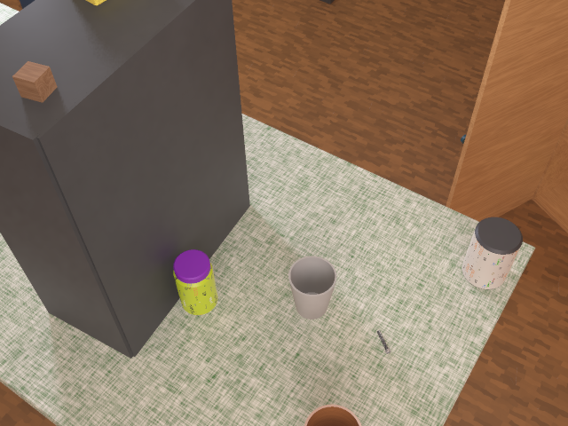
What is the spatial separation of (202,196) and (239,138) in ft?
0.384

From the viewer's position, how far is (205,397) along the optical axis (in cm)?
94.7

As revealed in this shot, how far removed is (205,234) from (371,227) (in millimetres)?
305

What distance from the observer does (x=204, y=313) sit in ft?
3.376

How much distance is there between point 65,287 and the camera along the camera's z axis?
90.0 centimetres

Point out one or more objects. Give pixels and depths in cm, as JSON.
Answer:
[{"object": "cup", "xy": [311, 282], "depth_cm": 103.8}, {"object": "cube", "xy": [35, 82], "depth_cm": 63.5}]

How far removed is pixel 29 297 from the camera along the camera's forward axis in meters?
1.062

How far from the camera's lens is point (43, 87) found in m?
0.648

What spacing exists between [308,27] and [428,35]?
0.528m

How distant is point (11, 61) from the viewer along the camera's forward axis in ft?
2.293

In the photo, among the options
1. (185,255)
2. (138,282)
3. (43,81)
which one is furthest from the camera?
(185,255)

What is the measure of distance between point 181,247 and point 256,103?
5.189 ft

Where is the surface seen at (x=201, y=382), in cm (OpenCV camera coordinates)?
(-12.5, 25.8, 96.2)

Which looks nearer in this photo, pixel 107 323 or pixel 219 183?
pixel 107 323

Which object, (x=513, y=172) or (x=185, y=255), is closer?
(x=185, y=255)

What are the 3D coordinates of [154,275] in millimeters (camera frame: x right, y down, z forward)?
(-194, 94, 946)

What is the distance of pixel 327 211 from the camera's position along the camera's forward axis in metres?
1.170

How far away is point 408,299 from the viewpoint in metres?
1.049
